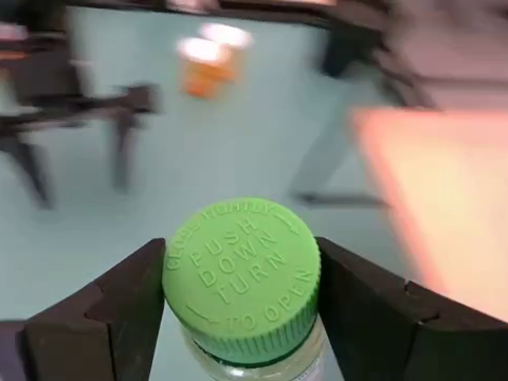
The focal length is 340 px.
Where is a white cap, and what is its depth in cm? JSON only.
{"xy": [202, 51], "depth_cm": 44.1}
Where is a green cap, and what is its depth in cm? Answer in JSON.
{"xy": [241, 260], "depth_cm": 9.1}
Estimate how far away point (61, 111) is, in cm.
30.1
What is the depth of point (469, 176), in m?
0.255
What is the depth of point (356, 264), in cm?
8.4
